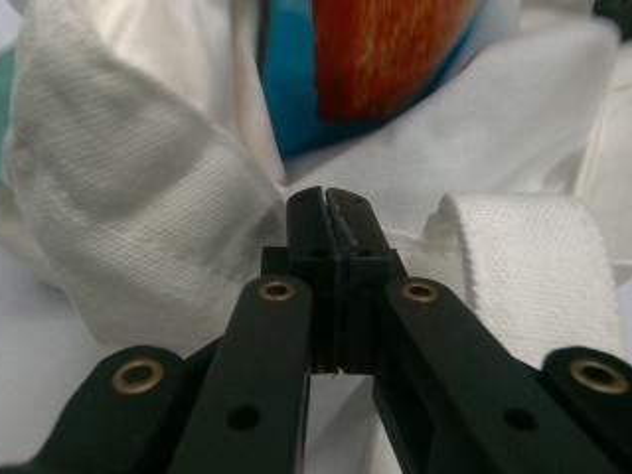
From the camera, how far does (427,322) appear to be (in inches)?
2.79

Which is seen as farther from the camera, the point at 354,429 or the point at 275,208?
the point at 354,429

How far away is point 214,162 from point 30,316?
0.309ft

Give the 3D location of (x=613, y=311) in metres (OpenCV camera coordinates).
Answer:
(0.066, 0.017, 0.099)

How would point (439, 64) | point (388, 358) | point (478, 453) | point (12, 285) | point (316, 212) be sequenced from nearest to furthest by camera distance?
point (478, 453) → point (388, 358) → point (316, 212) → point (12, 285) → point (439, 64)

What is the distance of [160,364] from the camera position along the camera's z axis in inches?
2.47

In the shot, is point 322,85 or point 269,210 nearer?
point 269,210

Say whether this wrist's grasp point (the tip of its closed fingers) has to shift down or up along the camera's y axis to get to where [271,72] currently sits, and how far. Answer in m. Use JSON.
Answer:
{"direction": "up", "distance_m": 0.052}

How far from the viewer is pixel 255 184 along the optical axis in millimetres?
98

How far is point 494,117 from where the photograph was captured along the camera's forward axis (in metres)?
0.168

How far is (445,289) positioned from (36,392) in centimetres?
12.3

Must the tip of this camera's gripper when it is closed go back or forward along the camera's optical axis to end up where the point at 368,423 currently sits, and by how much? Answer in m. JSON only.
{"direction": "forward", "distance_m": 0.030}

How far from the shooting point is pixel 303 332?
0.222 feet

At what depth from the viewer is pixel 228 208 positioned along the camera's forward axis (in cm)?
9.5

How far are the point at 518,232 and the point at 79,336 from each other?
5.23 inches

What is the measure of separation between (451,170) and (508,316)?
77 millimetres

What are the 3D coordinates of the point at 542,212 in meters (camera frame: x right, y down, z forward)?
(0.056, -0.006, 0.108)

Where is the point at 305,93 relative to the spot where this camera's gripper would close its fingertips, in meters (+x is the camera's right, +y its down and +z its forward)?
(-0.008, -0.051, 0.034)

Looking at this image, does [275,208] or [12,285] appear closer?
[275,208]

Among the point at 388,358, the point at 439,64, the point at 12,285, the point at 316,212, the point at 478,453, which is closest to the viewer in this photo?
the point at 478,453

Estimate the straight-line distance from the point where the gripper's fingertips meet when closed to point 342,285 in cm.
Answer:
2.6

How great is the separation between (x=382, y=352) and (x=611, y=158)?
17.6 centimetres

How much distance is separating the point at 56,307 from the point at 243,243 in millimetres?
78

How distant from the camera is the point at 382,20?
0.130 metres

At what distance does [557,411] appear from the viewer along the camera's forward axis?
5.3 centimetres

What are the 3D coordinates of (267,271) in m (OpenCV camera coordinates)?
(-0.010, 0.007, 0.091)

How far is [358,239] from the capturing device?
0.091m
